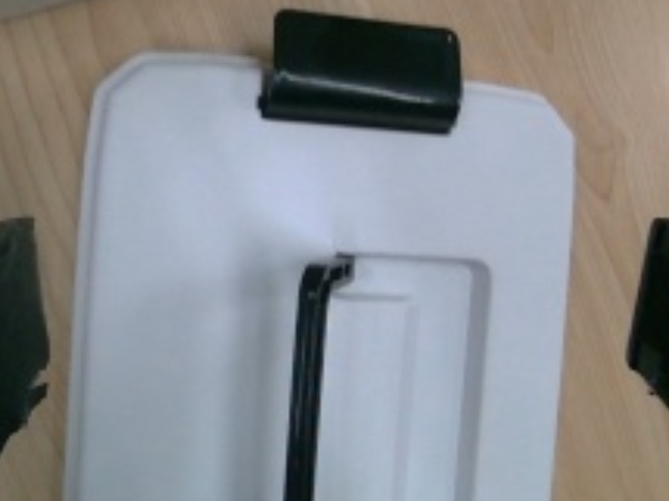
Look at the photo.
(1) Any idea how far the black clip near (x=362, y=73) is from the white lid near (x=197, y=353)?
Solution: ~10.8 centimetres
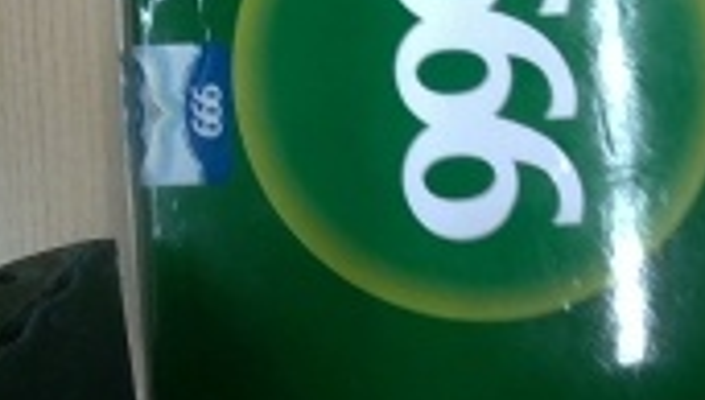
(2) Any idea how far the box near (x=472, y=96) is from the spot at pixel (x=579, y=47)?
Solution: ~1.3 centimetres
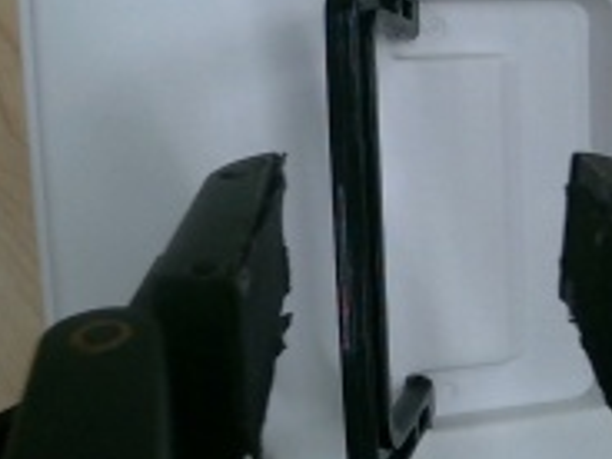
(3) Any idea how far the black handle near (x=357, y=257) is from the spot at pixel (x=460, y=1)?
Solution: ~7.7 centimetres
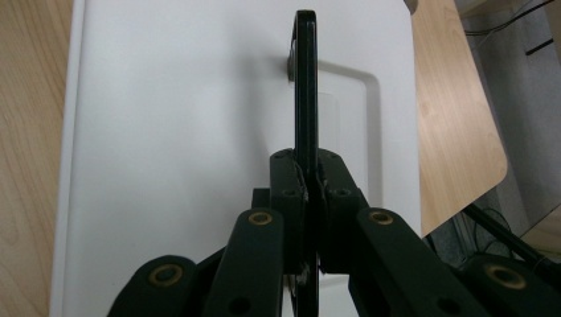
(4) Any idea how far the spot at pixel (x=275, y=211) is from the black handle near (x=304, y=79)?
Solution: ~4.7 centimetres
